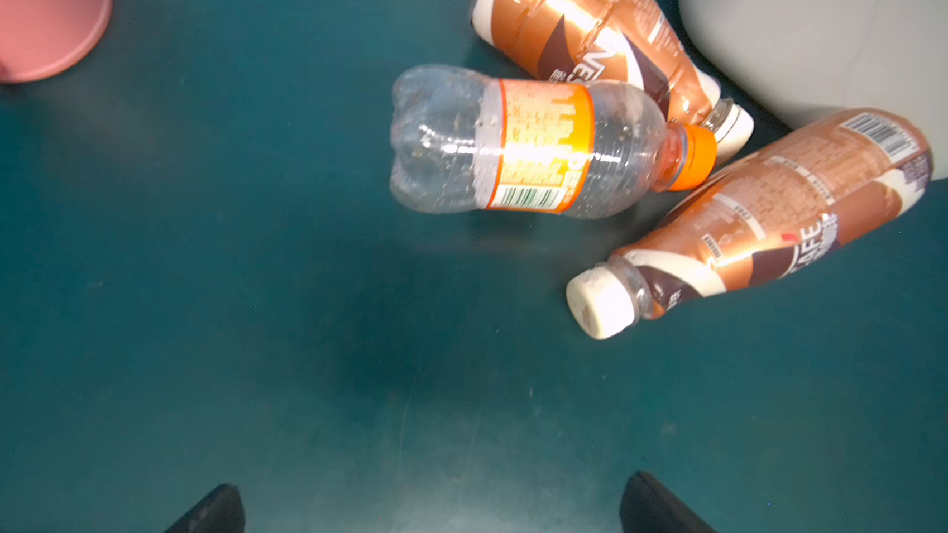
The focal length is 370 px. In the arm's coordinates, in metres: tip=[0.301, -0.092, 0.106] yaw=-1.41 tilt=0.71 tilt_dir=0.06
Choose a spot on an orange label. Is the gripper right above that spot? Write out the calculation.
Orange label: at (547, 111)
Spot straight below the gripper: (408, 433)
Gap right in the image ~ 0.057 m
Gap up in the image ~ 0.128 m
Image right, in the arm's axes = (cos(yaw), sin(yaw)) = (cos(-1.41), sin(-1.41)) = (0.160, -0.987)
Image up, in the arm's axes = (-sin(yaw), cos(yaw)) = (0.987, 0.160)
Move = gap right * image right + gap up * image up = 0.057 * (0.160, -0.987) + 0.128 * (0.987, 0.160) = (0.135, -0.036) m
Goal = tip + move = (0.301, -0.092) + (0.135, -0.036) = (0.436, -0.128) m
Distance to move = sqrt(0.135**2 + (-0.036)**2) = 0.140 m
Lined up (within 0.02 m)? 0.140 >= 0.02, so no
